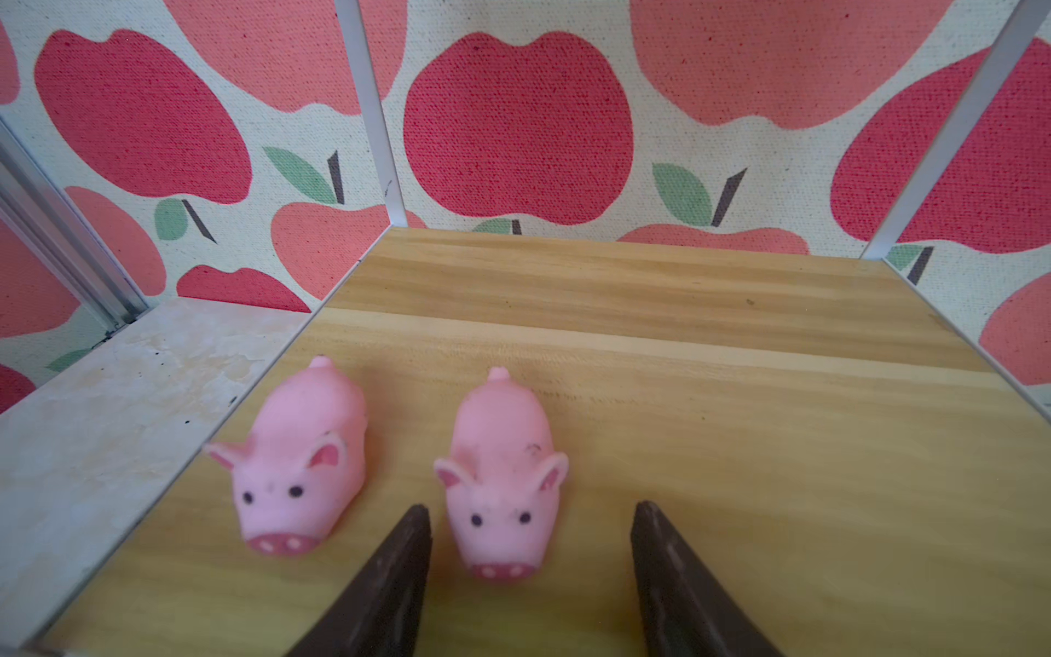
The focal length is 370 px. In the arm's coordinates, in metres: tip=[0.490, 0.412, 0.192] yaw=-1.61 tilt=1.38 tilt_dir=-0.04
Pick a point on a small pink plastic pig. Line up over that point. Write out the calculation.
Small pink plastic pig: pixel (500, 483)
Going straight down, the gripper lands at: (525, 522)
Error right in the picture ≈ -0.006 m
Error up in the picture ≈ 0.003 m
Picture right, in the arm's axes = (cos(yaw), sin(yaw)) = (cos(-1.61), sin(-1.61)) = (-0.039, -0.999)
Picture up, in the arm's axes = (-sin(yaw), cos(yaw)) = (0.999, -0.039)
Move = error right · picture right + error up · picture up = -0.006 · (-0.039, -0.999) + 0.003 · (0.999, -0.039) = (0.003, 0.006) m
New position = tip + move = (0.490, 0.412) + (0.003, 0.006) = (0.493, 0.418) m
Distance to move = √(0.003² + 0.006²) = 0.007 m
Lined up before the move (within 0.02 m)? 0.007 < 0.02, so yes
